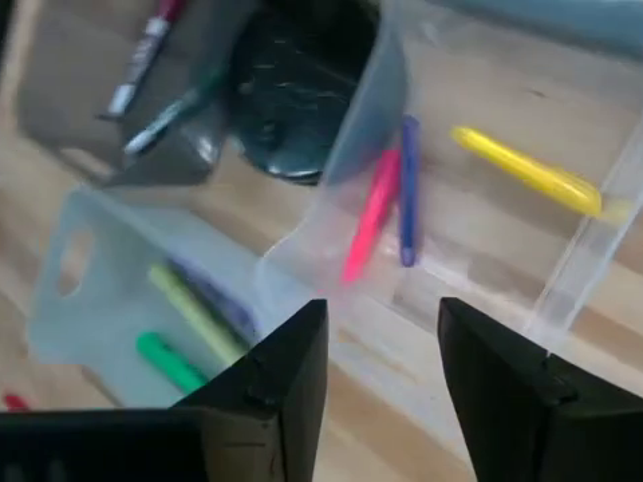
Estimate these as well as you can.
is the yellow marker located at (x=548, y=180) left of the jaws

no

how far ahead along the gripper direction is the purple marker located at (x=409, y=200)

15.3 cm

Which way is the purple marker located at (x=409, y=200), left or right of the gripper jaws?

right

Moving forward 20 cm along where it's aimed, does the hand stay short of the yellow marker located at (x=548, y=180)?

no

